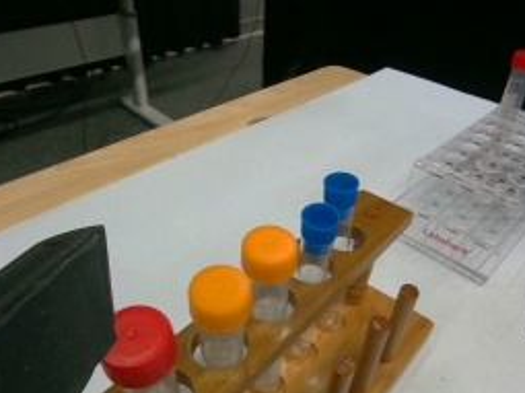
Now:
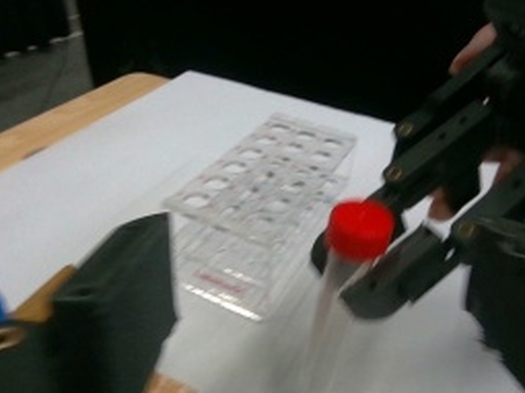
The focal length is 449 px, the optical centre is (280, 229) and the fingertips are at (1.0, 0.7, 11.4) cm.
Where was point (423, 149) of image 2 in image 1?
out of view
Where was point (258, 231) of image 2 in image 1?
[500, 197]
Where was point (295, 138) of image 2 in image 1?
[524, 129]
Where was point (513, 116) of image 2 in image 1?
out of view
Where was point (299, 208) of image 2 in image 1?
out of view
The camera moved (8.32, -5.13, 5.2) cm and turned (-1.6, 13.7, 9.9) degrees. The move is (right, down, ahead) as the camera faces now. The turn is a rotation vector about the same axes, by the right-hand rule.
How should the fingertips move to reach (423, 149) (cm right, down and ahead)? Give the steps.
Same point in image 1: out of view, so can't triangulate
Depth by eye ≈ 17.9 cm
Right of the camera = (x - centre x) × depth / focal length = (423 - 280) × 17.9 / 449 = 5.7 cm
Down from the camera = (y - centre y) × depth / focal length = (149 - 229) × 17.9 / 449 = -3.2 cm
Offset = (right, down, depth) - fingertips = (5.7, -3.2, 17.9) - (1.0, 0.7, 11.4) = (4.7, -3.9, 6.5) cm
Is that point where the fingertips would close? no
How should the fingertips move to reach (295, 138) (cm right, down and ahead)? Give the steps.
Same point in image 1: (524, 129)
Lens distortion: small
With the camera's turn undone = (524, 129) rotated by (1.6, -13.7, -9.9) degrees = (381, 97)
Parallax in x = 381 - 295 = 86 px
Pixels from centre = 381 - 280 = 101 px
Depth = (focal length × move right - pixels from centre × move ahead) / parallax = (449 × 8.32 - 101 × 5.2) / 86 = (3735.68 - 525.2) / 86 = 3210.48 / 86 = 37.3 cm
Right of the camera = (x - centre x) × depth / focal length = (295 - 280) × 37.3 / 449 = 1.2 cm
Down from the camera = (y - centre y) × depth / focal length = (138 - 229) × 37.3 / 449 = -7.6 cm
Offset = (right, down, depth) - fingertips = (1.2, -7.6, 37.3) - (1.0, 0.7, 11.4) = (0.2, -8.3, 25.9) cm
Is that point where the fingertips would close? no
